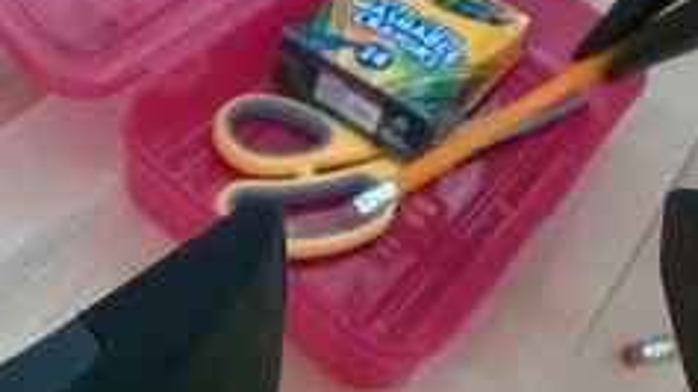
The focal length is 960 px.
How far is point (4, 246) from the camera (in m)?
0.326
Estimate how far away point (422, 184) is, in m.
0.389
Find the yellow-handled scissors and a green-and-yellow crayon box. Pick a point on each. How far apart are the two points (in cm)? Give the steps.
Yellow-handled scissors: pixel (340, 166), depth ~ 38.2 cm
Green-and-yellow crayon box: pixel (399, 51), depth ~ 38.9 cm
Difference in the image plane ~ 5.2 cm
Depth difference = 38.9 - 38.2 = 0.7 cm
Straight-line distance = sqrt(difference in the image plane**2 + depth difference**2) = sqrt(5.2**2 + 0.7**2) = 5.2 cm
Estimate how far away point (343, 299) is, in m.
0.348
